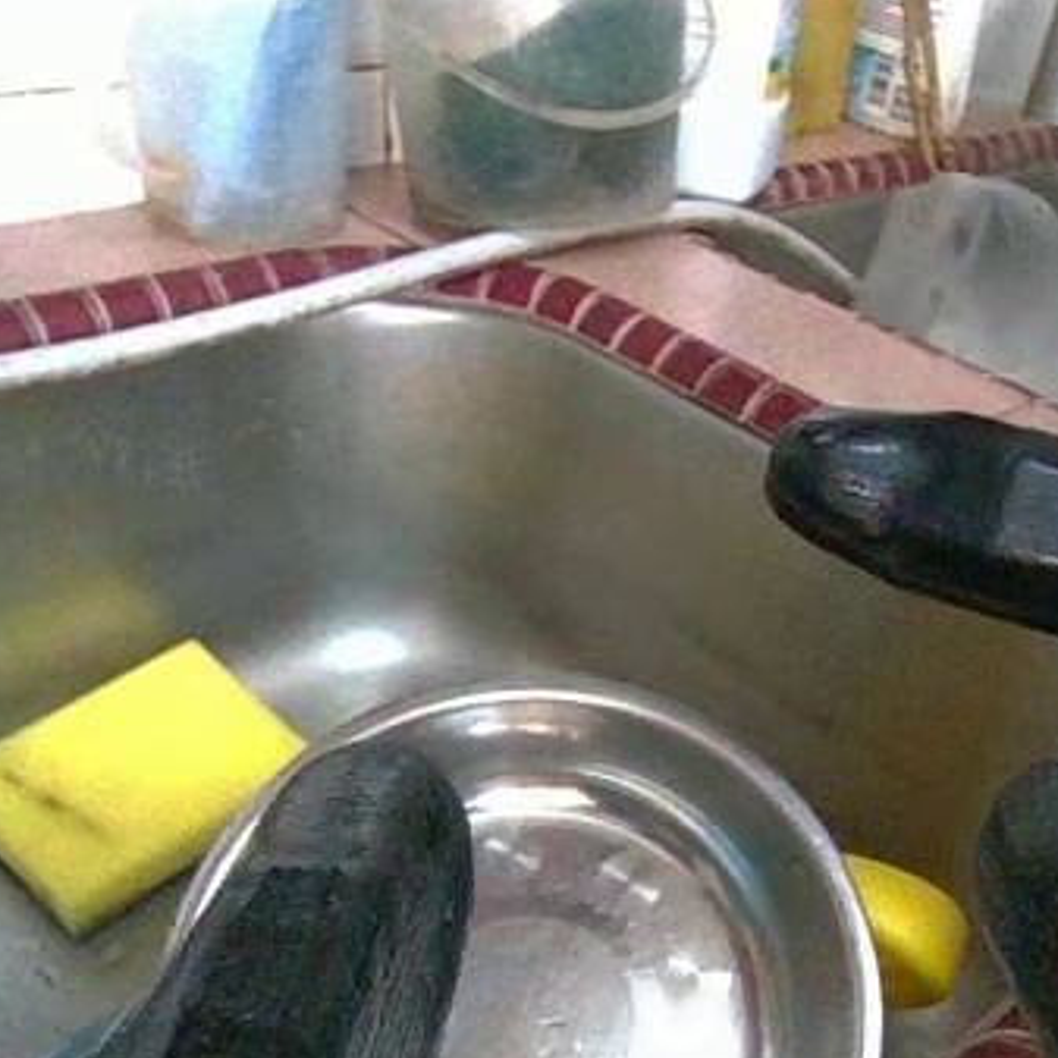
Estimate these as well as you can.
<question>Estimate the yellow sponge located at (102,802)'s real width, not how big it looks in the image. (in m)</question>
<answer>About 0.091 metres.</answer>
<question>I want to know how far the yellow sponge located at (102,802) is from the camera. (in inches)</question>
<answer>About 15.4 inches.</answer>
